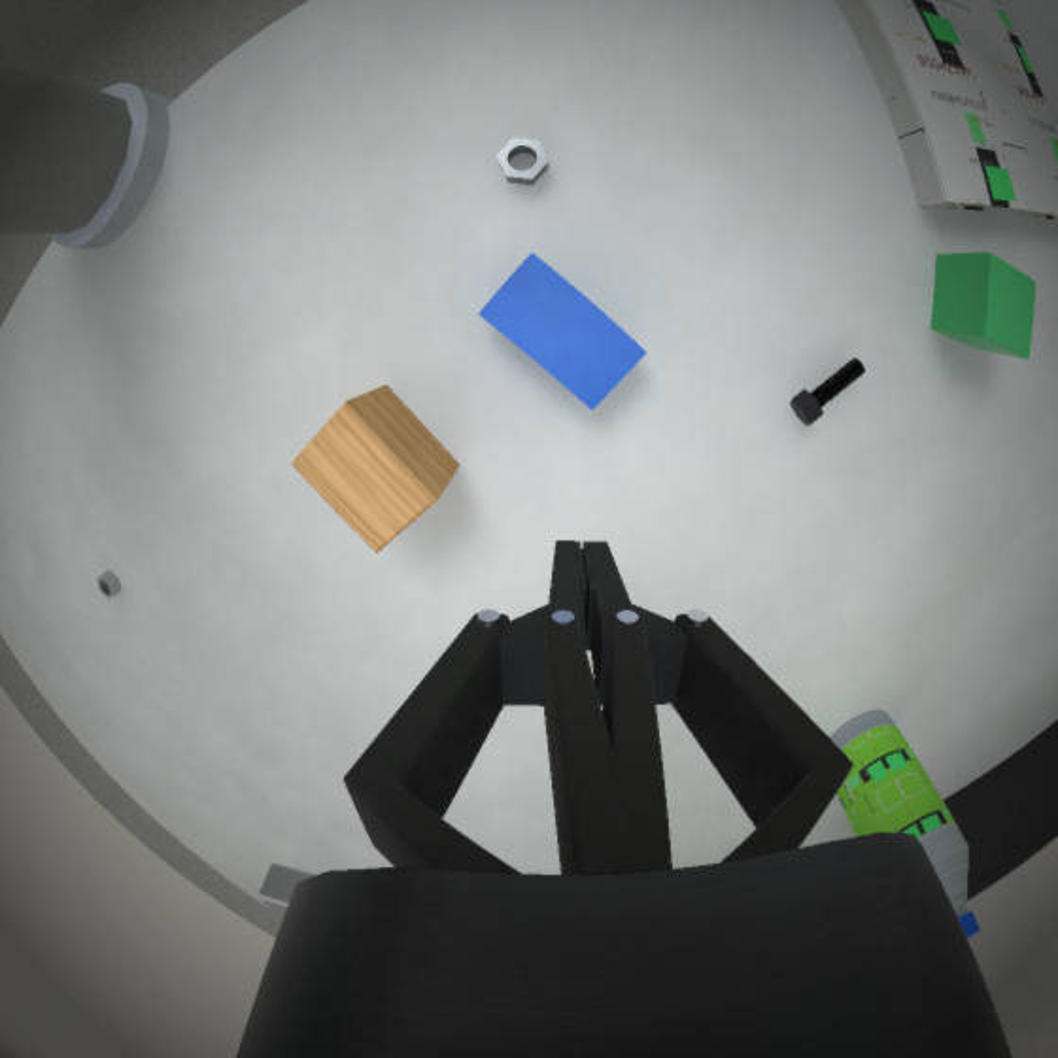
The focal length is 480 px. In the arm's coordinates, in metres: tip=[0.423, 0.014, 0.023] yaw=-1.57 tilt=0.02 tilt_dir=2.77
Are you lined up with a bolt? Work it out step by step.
Bolt: pixel (826, 390)
Going straight down, the gripper lands at: (572, 500)
Error right in the picture ≈ 0.101 m
Error up in the picture ≈ 0.053 m
Picture right, in the arm's axes = (cos(yaw), sin(yaw)) = (cos(-1.57), sin(-1.57)) = (0.001, -1.000)
Picture up, in the arm's axes = (-sin(yaw), cos(yaw)) = (1.000, 0.001)
Move = error right × picture right + error up × picture up = 0.101 × (0.001, -1.000) + 0.053 × (1.000, 0.001) = (0.053, -0.101) m
Goal = tip + move = (0.423, 0.014) + (0.053, -0.101) = (0.476, -0.087) m
Length of the move = √(0.053² + (-0.101)²) = 0.114 m
Lined up (within 0.02 m)? 0.114 ≥ 0.02, so no
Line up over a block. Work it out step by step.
Block: pixel (562, 331)
Going straight down, the gripper lands at: (572, 500)
Error right in the picture ≈ -0.005 m
Error up in the picture ≈ 0.067 m
Picture right, in the arm's axes = (cos(yaw), sin(yaw)) = (cos(-1.57), sin(-1.57)) = (0.001, -1.000)
Picture up, in the arm's axes = (-sin(yaw), cos(yaw)) = (1.000, 0.001)
Move = error right × picture right + error up × picture up = -0.005 × (0.001, -1.000) + 0.067 × (1.000, 0.001) = (0.067, 0.005) m
Goal = tip + move = (0.423, 0.014) + (0.067, 0.005) = (0.490, 0.019) m
Length of the move = √(0.067² + 0.005²) = 0.067 m
Already lined up (within 0.02 m)? 0.067 ≥ 0.02, so no
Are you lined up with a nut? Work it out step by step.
Nut: pixel (518, 150)
Going straight down, the gripper lands at: (572, 500)
Error right in the picture ≈ -0.020 m
Error up in the picture ≈ 0.138 m
Picture right, in the arm's axes = (cos(yaw), sin(yaw)) = (cos(-1.57), sin(-1.57)) = (0.001, -1.000)
Picture up, in the arm's axes = (-sin(yaw), cos(yaw)) = (1.000, 0.001)
Move = error right × picture right + error up × picture up = -0.020 × (0.001, -1.000) + 0.138 × (1.000, 0.001) = (0.138, 0.020) m
Goal = tip + move = (0.423, 0.014) + (0.138, 0.020) = (0.561, 0.034) m
Length of the move = √(0.138² + 0.020²) = 0.139 m
Lined up (within 0.02 m)? 0.139 ≥ 0.02, so no
